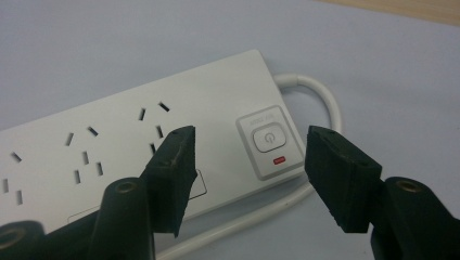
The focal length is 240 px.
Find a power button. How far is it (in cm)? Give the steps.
Pixel: (269, 137)
Edges: (255, 143), (284, 131)
Size in pixels = √((284 − 255)² + (143 − 131)²) = 31 px
True size ≈ 1.7 cm
Distance from the camera = focal length × true size / size in pixels = 240 × 1.7 / 31 = 13.2 cm
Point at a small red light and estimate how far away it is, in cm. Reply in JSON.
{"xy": [280, 159], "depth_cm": 13.1}
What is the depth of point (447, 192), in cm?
15.0
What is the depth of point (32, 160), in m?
0.13
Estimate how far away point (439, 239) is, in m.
0.05
